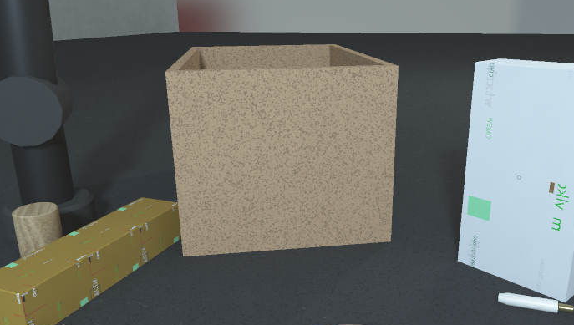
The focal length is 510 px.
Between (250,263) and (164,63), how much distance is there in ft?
6.405

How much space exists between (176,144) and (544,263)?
1.042 ft

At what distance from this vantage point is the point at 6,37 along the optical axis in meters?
0.471

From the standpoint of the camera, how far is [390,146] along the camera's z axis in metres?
0.471

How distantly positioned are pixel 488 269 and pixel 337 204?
14.5 centimetres

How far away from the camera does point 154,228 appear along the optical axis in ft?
1.567

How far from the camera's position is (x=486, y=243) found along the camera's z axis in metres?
0.427

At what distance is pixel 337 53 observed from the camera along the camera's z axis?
26.36 inches

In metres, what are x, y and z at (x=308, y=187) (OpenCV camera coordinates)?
(0.020, 0.023, 0.474)

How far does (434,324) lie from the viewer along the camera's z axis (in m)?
0.364

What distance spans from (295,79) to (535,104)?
0.632 ft

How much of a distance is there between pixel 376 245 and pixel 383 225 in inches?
0.81

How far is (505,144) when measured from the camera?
39.7 cm

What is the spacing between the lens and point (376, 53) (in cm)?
263.7

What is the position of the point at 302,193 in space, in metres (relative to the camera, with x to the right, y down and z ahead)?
(0.014, 0.029, 0.475)

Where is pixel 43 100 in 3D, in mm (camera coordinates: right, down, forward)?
(-222, -56, 481)

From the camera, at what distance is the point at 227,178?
0.464 m

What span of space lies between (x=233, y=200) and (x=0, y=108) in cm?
22.4
